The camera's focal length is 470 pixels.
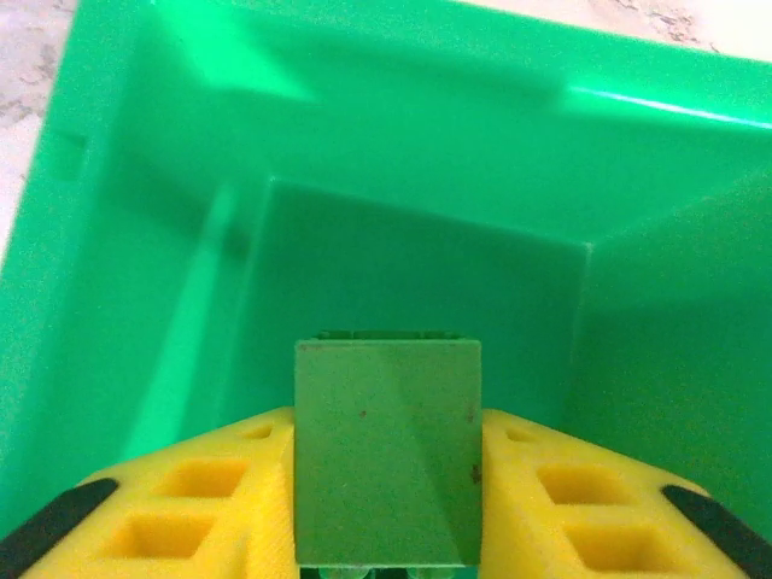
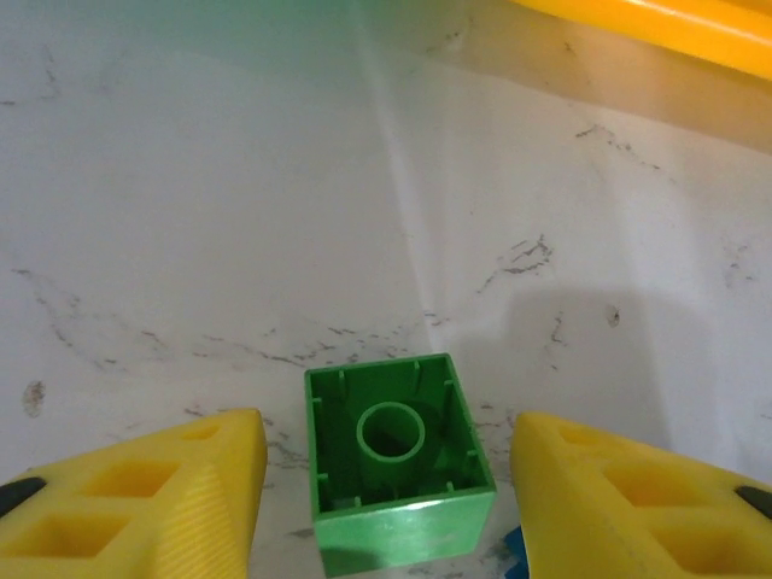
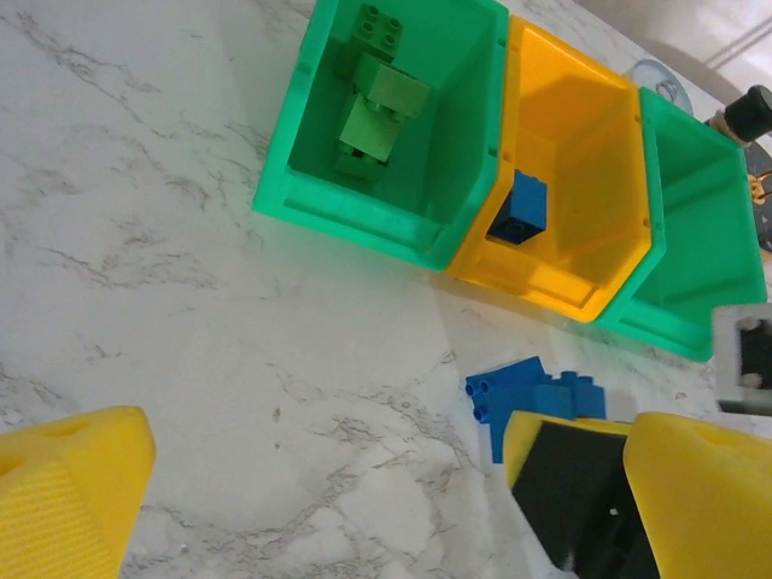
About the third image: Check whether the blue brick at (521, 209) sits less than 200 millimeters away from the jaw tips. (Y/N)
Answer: N.
